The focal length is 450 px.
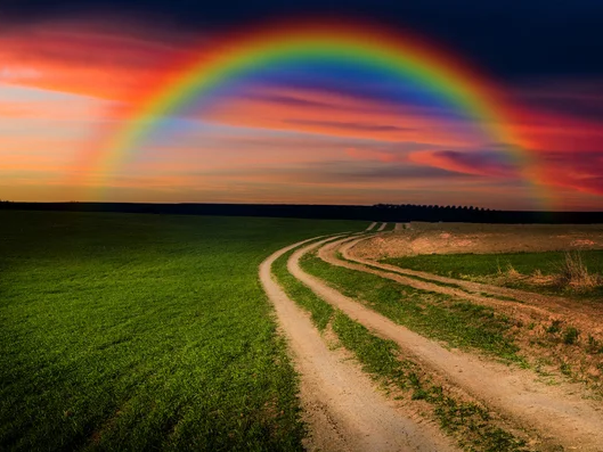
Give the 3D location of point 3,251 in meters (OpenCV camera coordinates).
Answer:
(-35.10, 2.98, 53.50)

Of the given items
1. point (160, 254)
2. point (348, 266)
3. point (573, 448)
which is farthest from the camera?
point (160, 254)

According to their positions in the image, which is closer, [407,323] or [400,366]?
[400,366]

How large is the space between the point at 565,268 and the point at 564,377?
643 inches

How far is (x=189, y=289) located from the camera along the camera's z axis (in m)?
32.6

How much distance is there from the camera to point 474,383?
13.3 meters

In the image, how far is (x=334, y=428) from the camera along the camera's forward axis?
35.8 ft

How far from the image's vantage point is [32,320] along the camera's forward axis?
2418 cm

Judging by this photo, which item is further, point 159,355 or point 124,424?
point 159,355

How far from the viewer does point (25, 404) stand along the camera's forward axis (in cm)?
1337

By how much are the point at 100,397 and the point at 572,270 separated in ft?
84.8

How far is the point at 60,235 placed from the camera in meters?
72.6

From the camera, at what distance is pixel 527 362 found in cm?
1479

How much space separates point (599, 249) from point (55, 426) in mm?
49271

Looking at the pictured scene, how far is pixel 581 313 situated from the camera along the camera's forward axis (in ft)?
62.0

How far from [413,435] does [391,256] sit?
36.2 meters

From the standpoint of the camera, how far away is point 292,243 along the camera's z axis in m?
67.3

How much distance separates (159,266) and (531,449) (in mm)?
40255

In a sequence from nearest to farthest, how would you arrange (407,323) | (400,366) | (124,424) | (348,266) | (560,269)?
(124,424) < (400,366) < (407,323) < (560,269) < (348,266)

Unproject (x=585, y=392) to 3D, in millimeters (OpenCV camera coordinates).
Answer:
(7828, 4595, 12315)

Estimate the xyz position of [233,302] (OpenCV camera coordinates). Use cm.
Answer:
(-412, 461, 2714)

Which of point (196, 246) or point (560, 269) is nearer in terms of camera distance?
point (560, 269)

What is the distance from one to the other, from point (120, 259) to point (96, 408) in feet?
132
